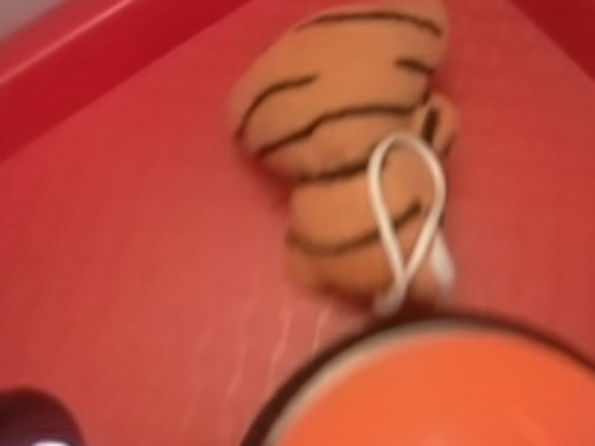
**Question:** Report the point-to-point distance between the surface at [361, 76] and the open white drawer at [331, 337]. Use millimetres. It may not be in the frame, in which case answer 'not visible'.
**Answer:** not visible

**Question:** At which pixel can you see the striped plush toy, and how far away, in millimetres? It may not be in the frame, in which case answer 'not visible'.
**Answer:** [346, 149], 130 millimeters

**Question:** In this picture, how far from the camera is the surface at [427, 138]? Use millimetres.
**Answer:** 134

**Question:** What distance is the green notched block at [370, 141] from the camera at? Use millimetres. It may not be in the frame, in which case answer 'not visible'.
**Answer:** not visible

